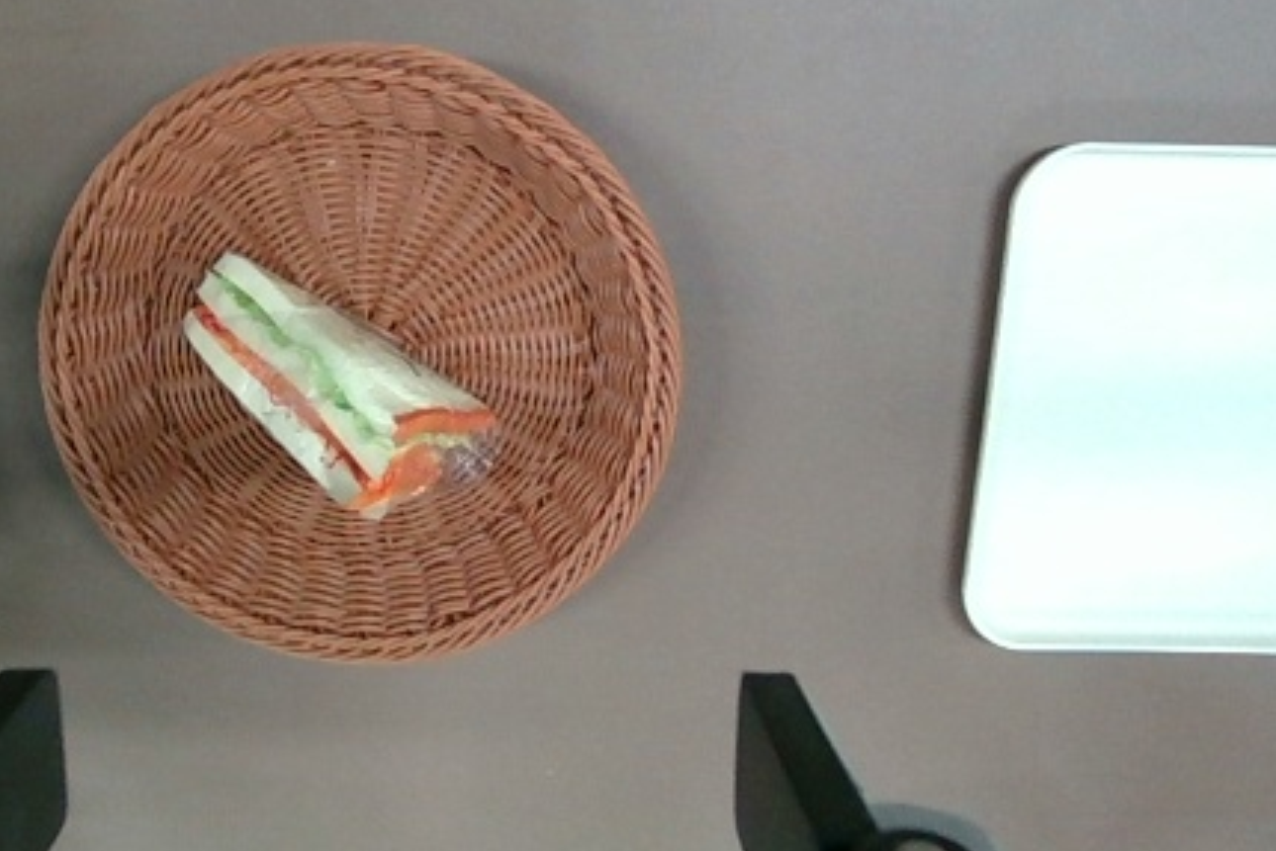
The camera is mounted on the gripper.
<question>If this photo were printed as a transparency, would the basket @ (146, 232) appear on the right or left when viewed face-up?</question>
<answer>left</answer>
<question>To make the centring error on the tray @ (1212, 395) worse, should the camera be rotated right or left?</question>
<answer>left</answer>
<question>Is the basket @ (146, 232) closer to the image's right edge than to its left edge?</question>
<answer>no</answer>
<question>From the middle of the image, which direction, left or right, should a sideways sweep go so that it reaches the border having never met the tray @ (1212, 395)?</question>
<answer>left</answer>
